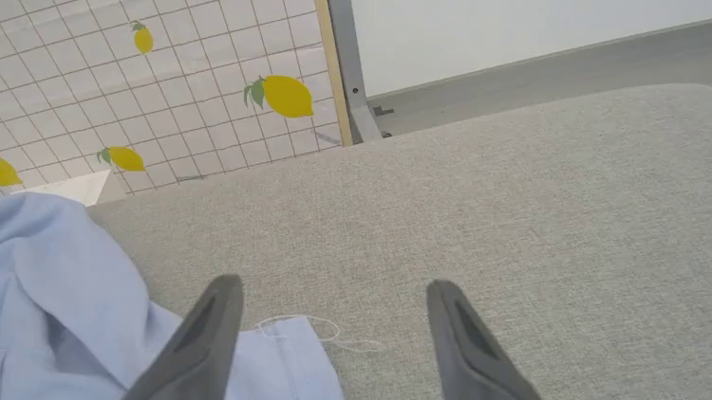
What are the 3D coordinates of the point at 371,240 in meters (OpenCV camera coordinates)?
(0.010, 0.025, 0.281)

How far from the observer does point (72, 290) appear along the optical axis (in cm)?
24.8

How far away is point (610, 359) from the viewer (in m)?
0.204

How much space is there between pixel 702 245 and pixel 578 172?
0.081m

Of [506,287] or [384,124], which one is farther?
[384,124]

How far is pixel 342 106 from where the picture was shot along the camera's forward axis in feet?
2.700

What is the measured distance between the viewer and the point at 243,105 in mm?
795

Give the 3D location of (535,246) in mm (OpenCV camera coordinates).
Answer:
(98, 26, 261)

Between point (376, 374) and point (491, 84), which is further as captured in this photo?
point (491, 84)

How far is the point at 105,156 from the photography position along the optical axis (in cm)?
80.9

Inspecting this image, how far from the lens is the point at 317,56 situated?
2.509 ft

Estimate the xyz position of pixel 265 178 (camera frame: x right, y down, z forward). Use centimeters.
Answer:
(-7.1, -1.6, 36.5)

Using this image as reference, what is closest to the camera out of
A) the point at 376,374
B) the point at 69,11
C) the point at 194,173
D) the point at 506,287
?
the point at 376,374

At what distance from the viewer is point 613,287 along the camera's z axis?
234mm

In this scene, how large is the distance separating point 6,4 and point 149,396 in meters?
0.807

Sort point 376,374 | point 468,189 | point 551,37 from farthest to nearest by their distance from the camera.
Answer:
point 551,37 > point 468,189 > point 376,374

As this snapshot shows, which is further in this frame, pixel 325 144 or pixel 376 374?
pixel 325 144

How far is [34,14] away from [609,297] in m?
0.796

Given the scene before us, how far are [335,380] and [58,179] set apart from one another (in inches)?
32.62

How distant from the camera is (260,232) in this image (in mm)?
303

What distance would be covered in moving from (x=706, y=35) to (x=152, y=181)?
118.3 centimetres

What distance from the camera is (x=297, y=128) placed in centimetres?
83.2

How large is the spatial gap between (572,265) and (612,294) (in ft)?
0.077
